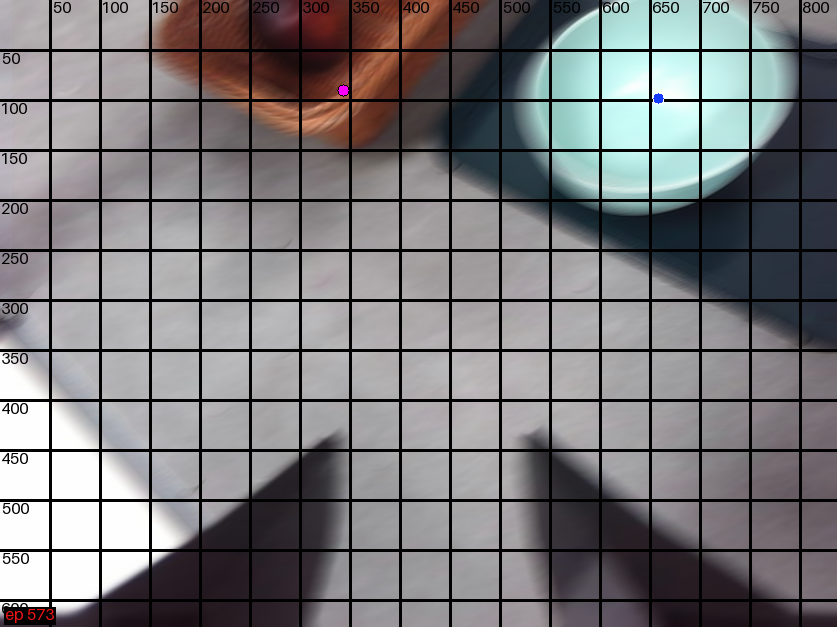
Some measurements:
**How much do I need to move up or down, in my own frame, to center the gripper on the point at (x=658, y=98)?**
0.063m up

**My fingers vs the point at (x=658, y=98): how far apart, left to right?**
0.132m right

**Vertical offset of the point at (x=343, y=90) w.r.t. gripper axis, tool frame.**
0.068m up

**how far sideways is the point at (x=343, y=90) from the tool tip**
0.050m left

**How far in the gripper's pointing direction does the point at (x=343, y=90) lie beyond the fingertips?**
Roughly 0.259m

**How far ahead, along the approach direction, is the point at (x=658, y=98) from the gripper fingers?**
Roughly 0.260m

